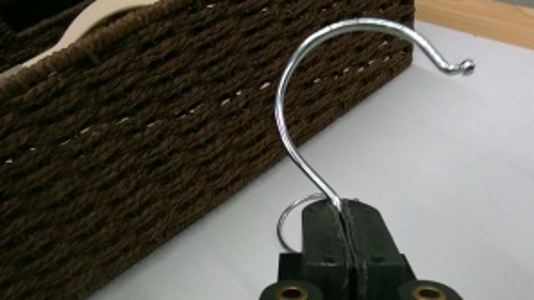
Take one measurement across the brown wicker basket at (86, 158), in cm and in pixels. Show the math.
Physical span ≈ 11.5 cm
Opposite edges: (72, 46), (192, 221)
Apparent span = √((192 - 72)² + (221 - 46)²) = 212 px
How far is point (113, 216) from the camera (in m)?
0.211
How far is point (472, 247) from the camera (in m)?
0.203
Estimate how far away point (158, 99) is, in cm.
19.5
